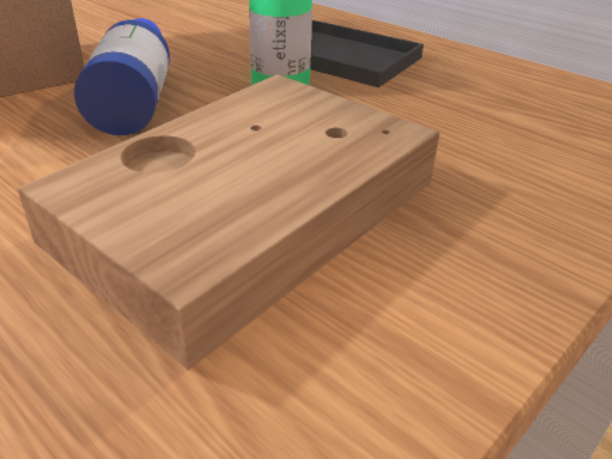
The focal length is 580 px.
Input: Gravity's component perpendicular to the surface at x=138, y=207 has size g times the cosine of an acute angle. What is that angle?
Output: 0°
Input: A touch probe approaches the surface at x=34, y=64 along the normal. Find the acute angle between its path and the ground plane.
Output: 0°
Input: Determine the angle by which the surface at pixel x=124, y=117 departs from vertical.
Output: 0°
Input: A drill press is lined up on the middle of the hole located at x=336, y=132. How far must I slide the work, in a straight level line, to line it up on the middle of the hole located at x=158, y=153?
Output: 9.1 cm
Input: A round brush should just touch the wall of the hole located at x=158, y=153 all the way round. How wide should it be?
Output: 3.6 cm
